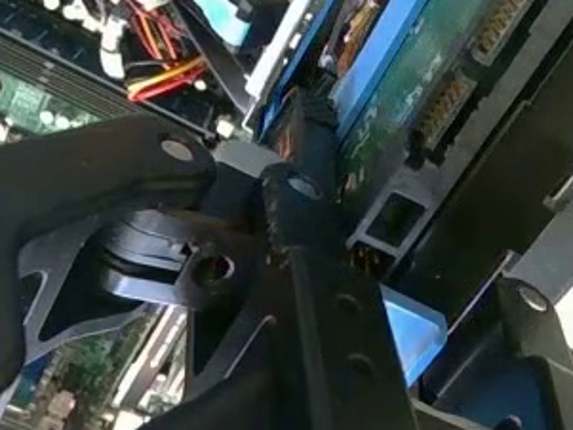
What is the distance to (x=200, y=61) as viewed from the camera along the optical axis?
0.286 meters

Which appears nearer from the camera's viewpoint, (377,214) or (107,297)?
(107,297)

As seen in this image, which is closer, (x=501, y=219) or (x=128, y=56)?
(x=501, y=219)

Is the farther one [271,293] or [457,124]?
[457,124]

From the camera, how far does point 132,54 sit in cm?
29.2

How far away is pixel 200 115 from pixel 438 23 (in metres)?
0.225

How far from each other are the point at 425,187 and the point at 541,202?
19 mm

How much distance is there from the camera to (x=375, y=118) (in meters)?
0.139

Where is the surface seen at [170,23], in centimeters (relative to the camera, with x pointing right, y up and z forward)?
(-4.4, 7.2, 28.8)

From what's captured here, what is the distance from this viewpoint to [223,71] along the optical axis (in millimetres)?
273

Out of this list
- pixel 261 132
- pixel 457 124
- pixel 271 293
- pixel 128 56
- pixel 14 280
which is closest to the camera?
pixel 14 280

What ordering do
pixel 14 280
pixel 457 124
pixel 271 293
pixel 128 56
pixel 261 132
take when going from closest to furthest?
pixel 14 280
pixel 271 293
pixel 457 124
pixel 261 132
pixel 128 56

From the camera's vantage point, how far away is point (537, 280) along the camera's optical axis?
0.207 meters

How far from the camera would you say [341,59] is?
0.576ft

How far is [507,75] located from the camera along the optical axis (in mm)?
112

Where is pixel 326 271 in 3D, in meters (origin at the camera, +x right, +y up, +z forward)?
(0.005, -0.007, 0.095)

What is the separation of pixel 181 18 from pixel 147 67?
0.082ft

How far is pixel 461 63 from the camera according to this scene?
0.114 metres

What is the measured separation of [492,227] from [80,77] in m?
0.261

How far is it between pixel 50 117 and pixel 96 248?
275mm

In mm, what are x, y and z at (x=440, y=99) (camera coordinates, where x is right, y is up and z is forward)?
(24, 18, 117)

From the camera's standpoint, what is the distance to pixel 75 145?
10.0cm
